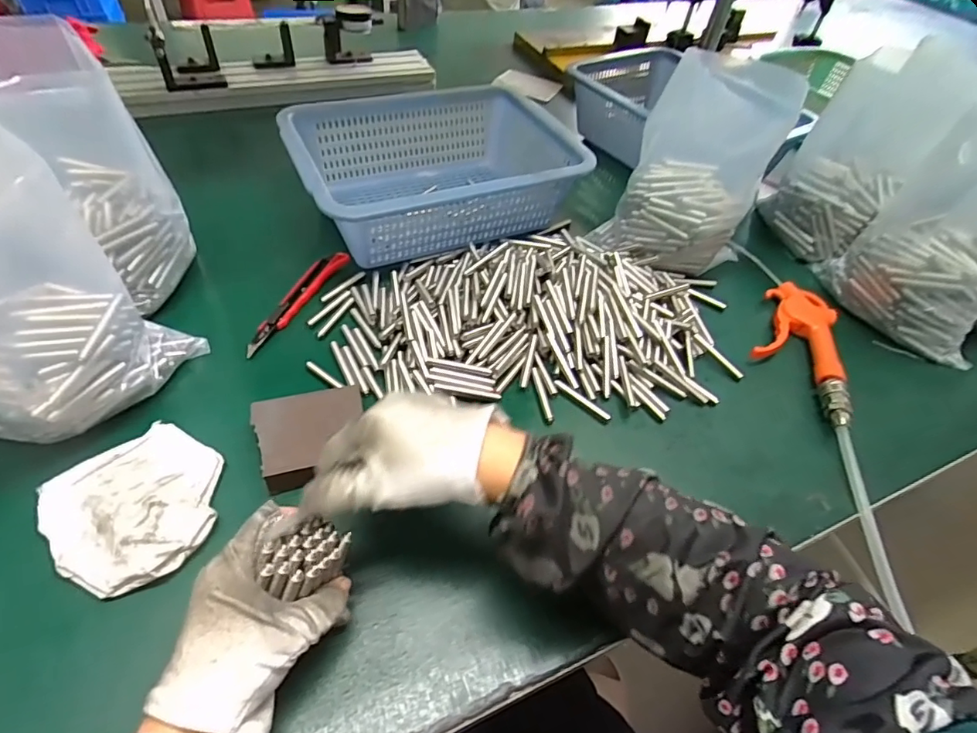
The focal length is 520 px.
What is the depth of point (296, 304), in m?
0.502
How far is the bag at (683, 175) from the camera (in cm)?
54.2
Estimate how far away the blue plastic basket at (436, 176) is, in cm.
61.2
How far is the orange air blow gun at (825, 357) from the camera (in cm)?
50.5
